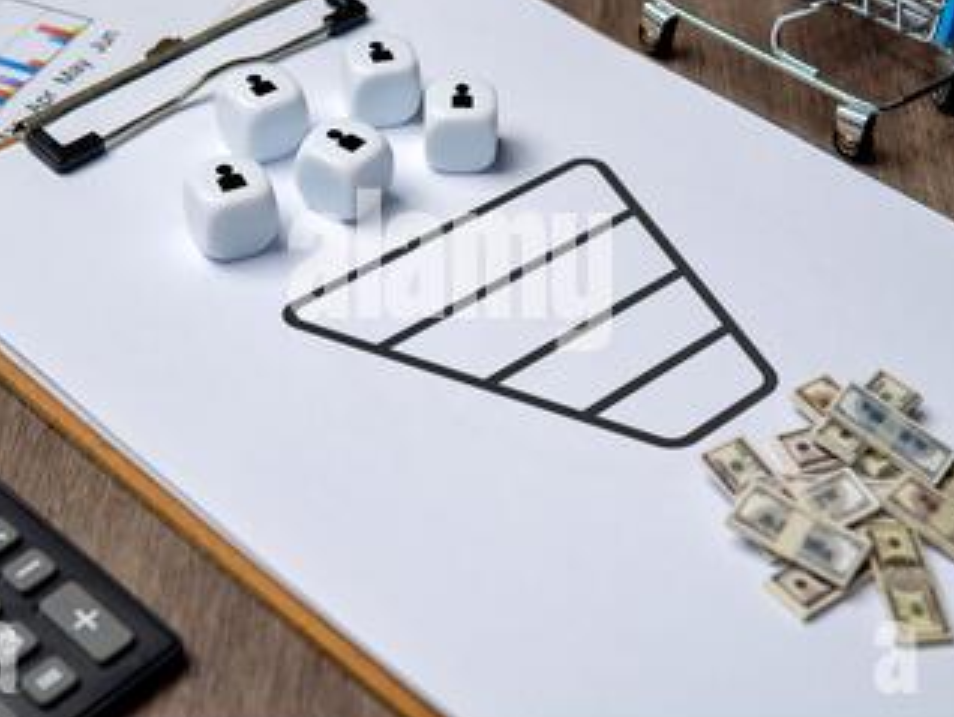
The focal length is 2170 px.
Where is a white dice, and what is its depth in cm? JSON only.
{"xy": [232, 208], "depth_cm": 56.4}
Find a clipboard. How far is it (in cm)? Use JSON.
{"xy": [145, 487], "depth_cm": 53.1}
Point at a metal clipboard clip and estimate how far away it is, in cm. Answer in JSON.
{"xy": [169, 55], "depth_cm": 63.4}
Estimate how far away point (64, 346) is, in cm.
55.3
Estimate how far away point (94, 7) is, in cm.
68.8
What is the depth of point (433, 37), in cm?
64.6
